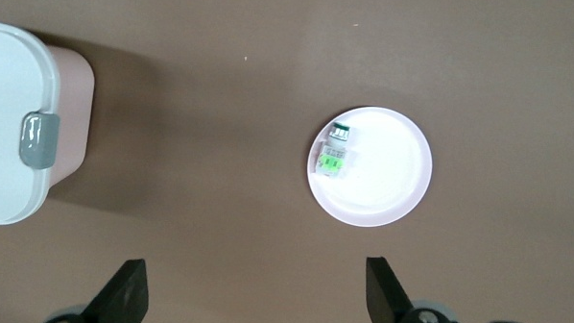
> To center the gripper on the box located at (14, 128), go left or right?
left
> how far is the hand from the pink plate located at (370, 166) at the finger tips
about 43.2 cm
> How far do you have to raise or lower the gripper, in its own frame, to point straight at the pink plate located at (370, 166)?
down 4.5 cm
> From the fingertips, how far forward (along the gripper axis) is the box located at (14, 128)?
about 26.6 cm
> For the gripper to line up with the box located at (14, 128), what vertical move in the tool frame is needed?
up 3.1 cm
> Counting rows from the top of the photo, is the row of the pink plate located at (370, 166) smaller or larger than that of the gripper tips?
smaller
